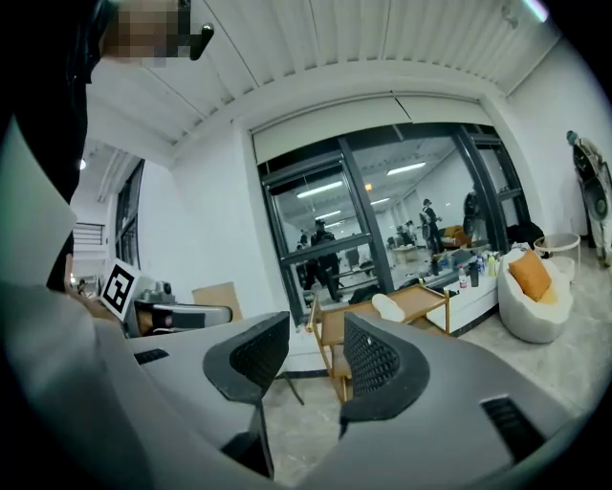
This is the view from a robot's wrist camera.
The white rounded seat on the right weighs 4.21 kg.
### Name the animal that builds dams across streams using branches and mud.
The beaver

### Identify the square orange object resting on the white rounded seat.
It is a cushion.

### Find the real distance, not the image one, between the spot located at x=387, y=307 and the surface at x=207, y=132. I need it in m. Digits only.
2.34

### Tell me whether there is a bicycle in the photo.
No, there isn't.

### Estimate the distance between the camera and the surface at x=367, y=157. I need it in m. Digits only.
3.02

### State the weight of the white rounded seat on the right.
4.21 kg

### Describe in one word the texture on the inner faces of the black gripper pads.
Ridged.

